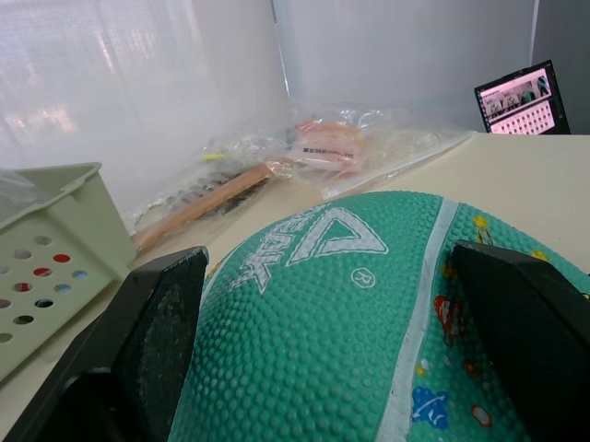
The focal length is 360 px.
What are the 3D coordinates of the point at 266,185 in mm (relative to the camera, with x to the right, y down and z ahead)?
(-41, -55, 536)

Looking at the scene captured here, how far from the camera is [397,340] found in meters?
0.077

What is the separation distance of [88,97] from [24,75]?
84 mm

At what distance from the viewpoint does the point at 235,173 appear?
60.1cm

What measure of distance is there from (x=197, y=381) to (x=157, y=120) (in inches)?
25.81

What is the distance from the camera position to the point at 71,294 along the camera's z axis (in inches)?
12.58

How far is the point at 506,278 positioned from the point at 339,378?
41 mm

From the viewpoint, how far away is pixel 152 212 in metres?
0.529

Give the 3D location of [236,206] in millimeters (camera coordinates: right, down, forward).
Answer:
(-79, -22, 492)

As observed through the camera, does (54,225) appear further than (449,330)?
Yes

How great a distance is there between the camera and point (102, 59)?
0.571 metres

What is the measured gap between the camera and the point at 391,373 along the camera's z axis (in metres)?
0.071

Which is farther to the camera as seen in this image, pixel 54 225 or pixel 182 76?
pixel 182 76

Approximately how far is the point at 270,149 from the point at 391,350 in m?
0.534

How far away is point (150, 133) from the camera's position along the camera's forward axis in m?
0.648

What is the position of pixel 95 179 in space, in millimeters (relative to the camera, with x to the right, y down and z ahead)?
(-187, -41, 335)

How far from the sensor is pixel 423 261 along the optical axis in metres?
0.096

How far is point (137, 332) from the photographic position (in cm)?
6.1

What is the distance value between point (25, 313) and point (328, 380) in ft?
1.041

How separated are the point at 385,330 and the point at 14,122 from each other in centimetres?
61.3

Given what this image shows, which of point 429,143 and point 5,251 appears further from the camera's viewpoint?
point 429,143

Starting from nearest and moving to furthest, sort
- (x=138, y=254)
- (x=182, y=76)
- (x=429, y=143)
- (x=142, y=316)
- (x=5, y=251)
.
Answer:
1. (x=142, y=316)
2. (x=5, y=251)
3. (x=138, y=254)
4. (x=429, y=143)
5. (x=182, y=76)

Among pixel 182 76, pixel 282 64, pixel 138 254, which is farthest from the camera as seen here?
pixel 282 64
